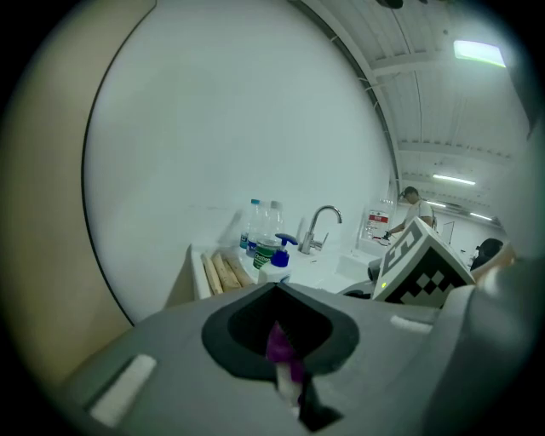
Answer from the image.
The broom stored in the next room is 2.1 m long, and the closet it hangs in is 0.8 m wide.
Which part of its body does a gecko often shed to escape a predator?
Its tail
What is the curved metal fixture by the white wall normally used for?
Dispensing water
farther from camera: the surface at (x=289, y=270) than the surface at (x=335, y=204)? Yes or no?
no
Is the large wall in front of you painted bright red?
No, it's white.
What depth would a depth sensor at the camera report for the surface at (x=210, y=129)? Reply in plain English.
Along the camera's viewing axis, the surface at (x=210, y=129) is 33.3 centimeters out.
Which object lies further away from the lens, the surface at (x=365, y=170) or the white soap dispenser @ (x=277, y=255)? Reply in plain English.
Seen from the camera, of the surface at (x=365, y=170) and the white soap dispenser @ (x=277, y=255) the further one is the surface at (x=365, y=170).
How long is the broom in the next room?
The broom in the next room is 2.1 m long.
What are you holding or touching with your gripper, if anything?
Unclear; something purple and white is visible at the gripper
